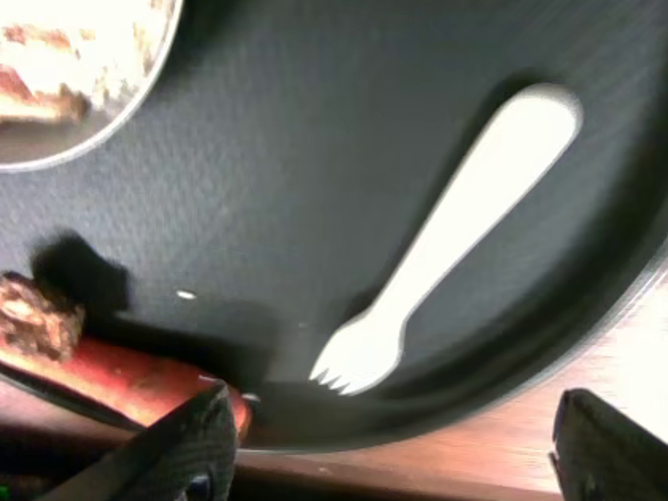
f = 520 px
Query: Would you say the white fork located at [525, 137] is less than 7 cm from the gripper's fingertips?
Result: no
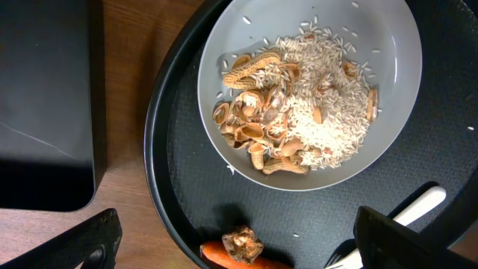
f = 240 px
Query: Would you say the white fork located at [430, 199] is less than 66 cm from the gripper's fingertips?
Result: yes
